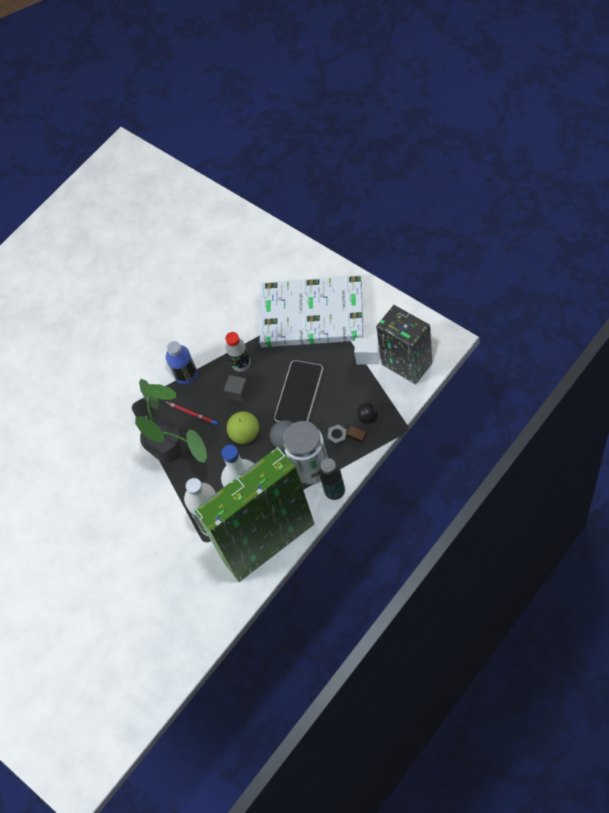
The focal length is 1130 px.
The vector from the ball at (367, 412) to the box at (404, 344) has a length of 18 cm.
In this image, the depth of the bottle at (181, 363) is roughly 248 cm.
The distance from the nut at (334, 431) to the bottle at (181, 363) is 37 cm.
